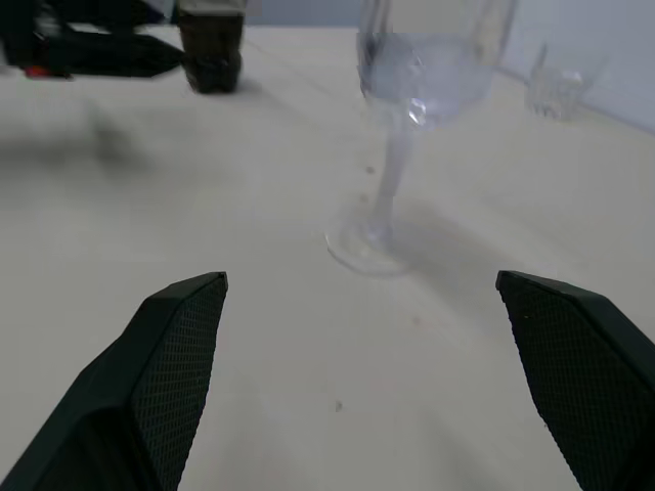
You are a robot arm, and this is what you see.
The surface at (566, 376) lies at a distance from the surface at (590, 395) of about 0.007 metres.
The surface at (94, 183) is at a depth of 0.289 metres.
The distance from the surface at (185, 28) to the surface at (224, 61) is 0.049 metres.
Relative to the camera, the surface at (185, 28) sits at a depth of 0.401 metres.
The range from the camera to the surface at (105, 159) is 0.315 metres.
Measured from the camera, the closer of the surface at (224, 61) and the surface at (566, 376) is the surface at (566, 376).
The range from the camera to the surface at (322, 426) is 0.174 metres.
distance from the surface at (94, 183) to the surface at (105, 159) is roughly 0.035 metres
